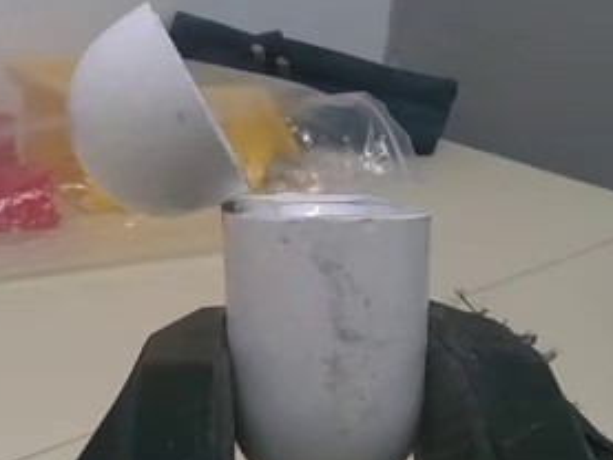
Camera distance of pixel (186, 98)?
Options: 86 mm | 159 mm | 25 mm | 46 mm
86 mm
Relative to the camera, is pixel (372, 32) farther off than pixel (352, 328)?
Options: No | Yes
Yes
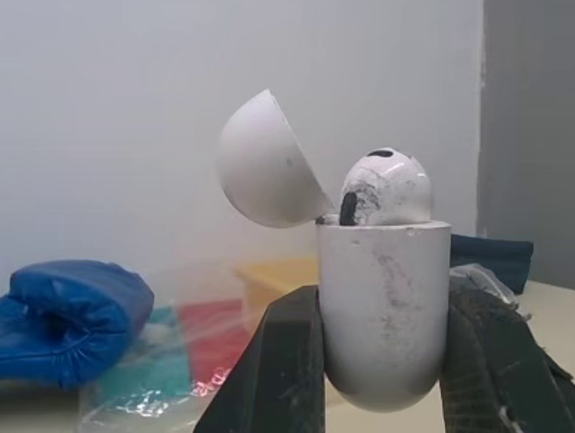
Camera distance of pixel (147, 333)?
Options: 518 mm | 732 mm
518 mm
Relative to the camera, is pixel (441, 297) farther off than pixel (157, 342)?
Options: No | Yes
No
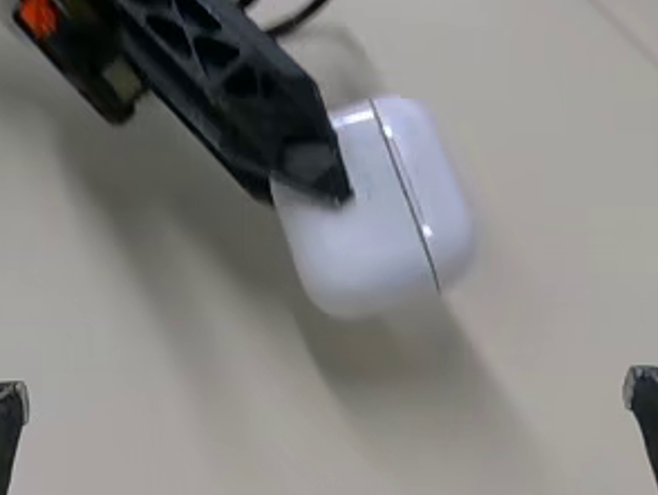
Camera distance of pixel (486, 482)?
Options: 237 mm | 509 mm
237 mm
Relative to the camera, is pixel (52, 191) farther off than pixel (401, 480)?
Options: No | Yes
Yes
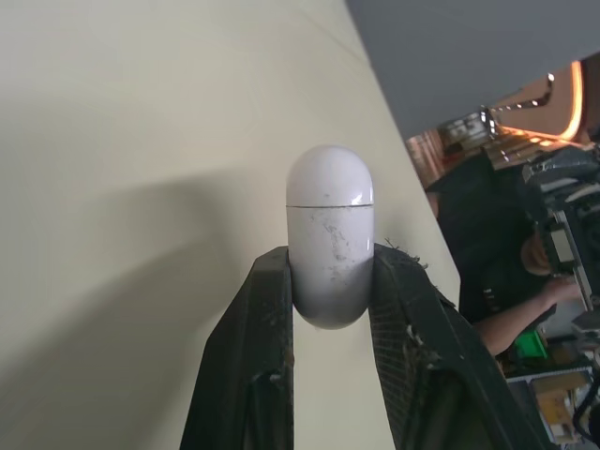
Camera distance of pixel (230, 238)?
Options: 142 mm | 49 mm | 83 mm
142 mm
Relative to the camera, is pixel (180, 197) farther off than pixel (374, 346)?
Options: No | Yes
Yes
